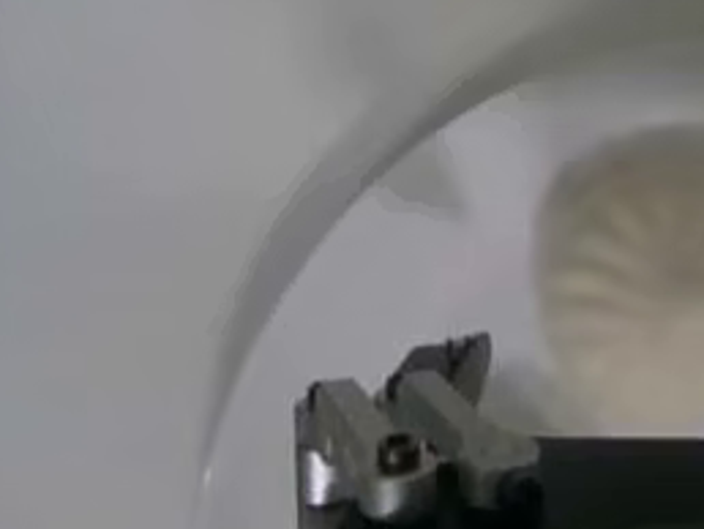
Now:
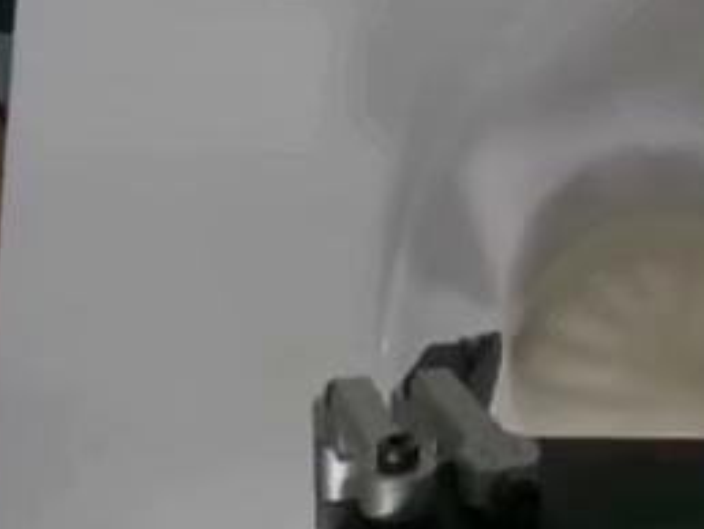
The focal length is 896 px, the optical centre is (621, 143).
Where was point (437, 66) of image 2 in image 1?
[247, 298]
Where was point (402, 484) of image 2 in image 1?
on the gripper
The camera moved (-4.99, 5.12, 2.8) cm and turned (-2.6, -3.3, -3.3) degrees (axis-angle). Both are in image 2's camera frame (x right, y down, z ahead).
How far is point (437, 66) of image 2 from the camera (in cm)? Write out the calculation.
Same point in image 1: (247, 298)
Lens distortion: small
Corrected for the turn = (247, 298) rotated by (2.6, 3.3, 3.3) degrees = (301, 234)
Shift in y = 234 − 66 = 168 px
Pixels from centre = 234 − 143 = 91 px
Depth = (focal length × move down − pixels from centre × move ahead) ÷ shift = (896 × 5.12 − 91 × 2.8) ÷ 168 = (4587.52 − 254.8) ÷ 168 = 4332.72 ÷ 168 = 25.8 cm
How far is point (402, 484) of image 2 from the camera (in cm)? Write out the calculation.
Same point in image 1: it moves with the camera, so can't triangulate
Depth ≈ 14.1 cm
